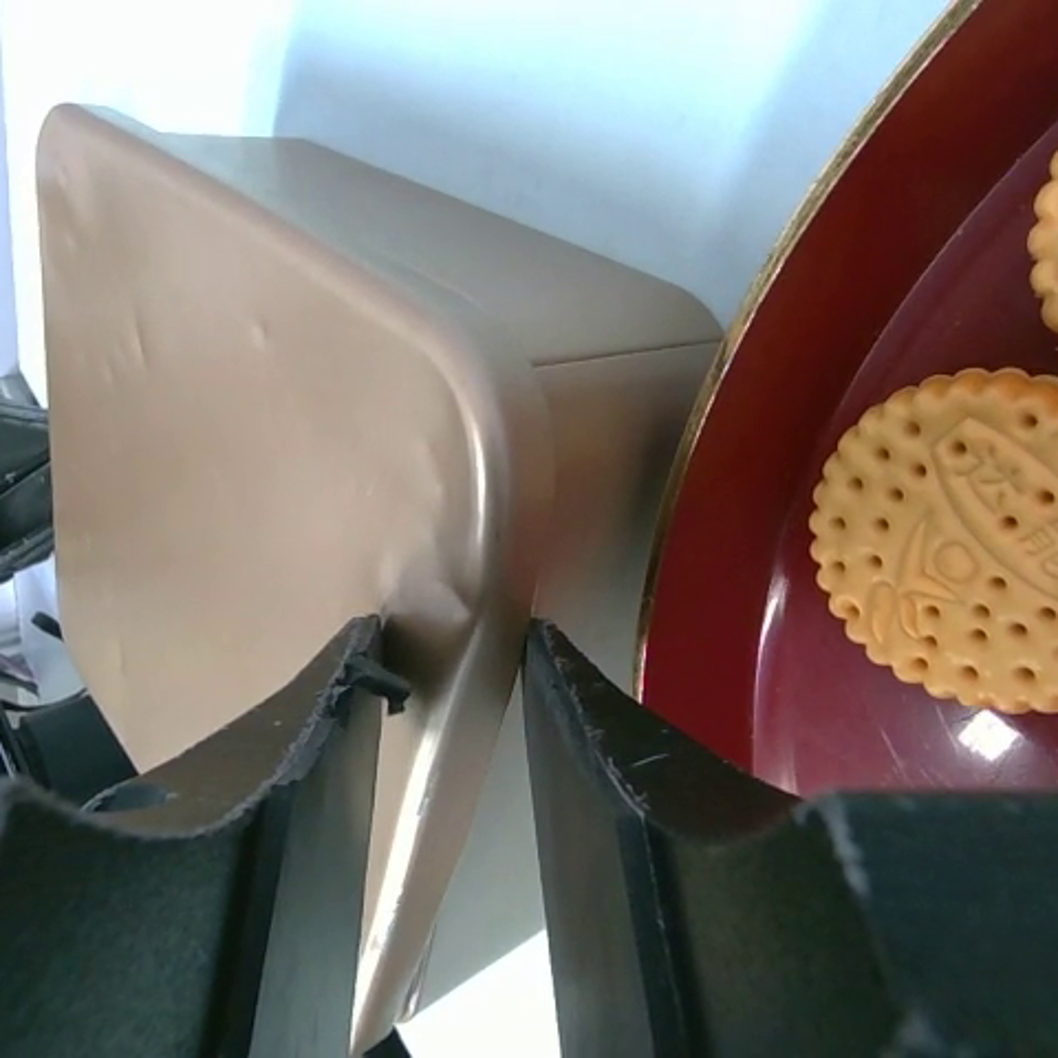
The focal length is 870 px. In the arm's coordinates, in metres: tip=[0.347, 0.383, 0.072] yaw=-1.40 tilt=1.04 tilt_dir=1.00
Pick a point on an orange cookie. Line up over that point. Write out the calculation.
Orange cookie: at (981, 523)
Spot straight below the gripper: (452, 631)
Offset right in the picture: about 0.066 m
Offset up in the picture: about 0.026 m
Picture right, in the arm's axes = (cos(yaw), sin(yaw)) = (cos(-1.40), sin(-1.40)) = (0.170, -0.985)
Picture up, in the arm's axes = (-sin(yaw), cos(yaw)) = (0.985, 0.170)
Move = offset right * picture right + offset up * picture up = 0.066 * (0.170, -0.985) + 0.026 * (0.985, 0.170) = (0.037, -0.061) m
Target = tip + move = (0.347, 0.383) + (0.037, -0.061) = (0.384, 0.322) m
Distance to move = sqrt(0.037^2 + (-0.061)^2) = 0.071 m
Lined up before the move (within 0.02 m)? 0.071 >= 0.02, so no
